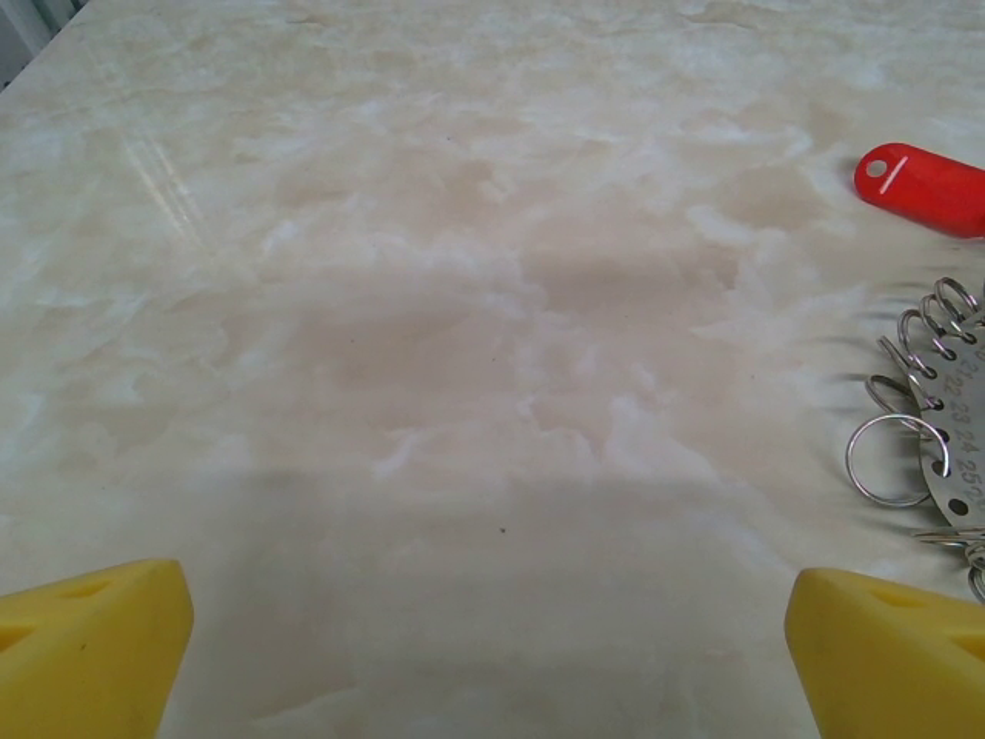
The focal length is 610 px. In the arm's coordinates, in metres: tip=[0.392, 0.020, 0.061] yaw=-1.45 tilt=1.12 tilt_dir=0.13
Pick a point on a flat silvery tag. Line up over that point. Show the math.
Flat silvery tag: pixel (958, 447)
Going straight down, the gripper lands at: (493, 669)
Gap right in the image ≈ 0.118 m
Gap up in the image ≈ 0.049 m
Image right, in the arm's axes = (cos(yaw), sin(yaw)) = (cos(-1.45), sin(-1.45)) = (0.121, -0.993)
Image up, in the arm's axes = (-sin(yaw), cos(yaw)) = (0.993, 0.121)
Move = gap right × image right + gap up × image up = 0.118 × (0.121, -0.993) + 0.049 × (0.993, 0.121) = (0.063, -0.111) m
New position = tip + move = (0.392, 0.020) + (0.063, -0.111) = (0.455, -0.091) m
Distance to move = √(0.063² + (-0.111)²) = 0.128 m
Lined up already (within 0.02 m)? 0.128 ≥ 0.02, so no
